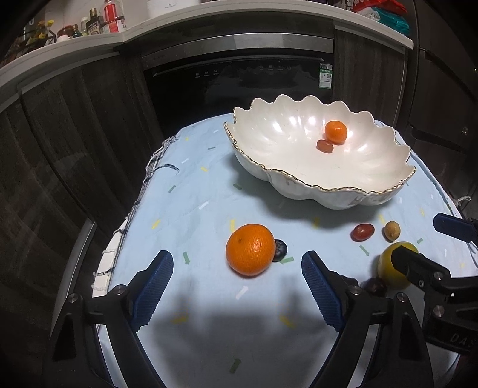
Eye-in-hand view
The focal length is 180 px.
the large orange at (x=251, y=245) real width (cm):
4.3
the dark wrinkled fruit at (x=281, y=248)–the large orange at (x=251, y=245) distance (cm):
3.8
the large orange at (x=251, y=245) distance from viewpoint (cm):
14.6
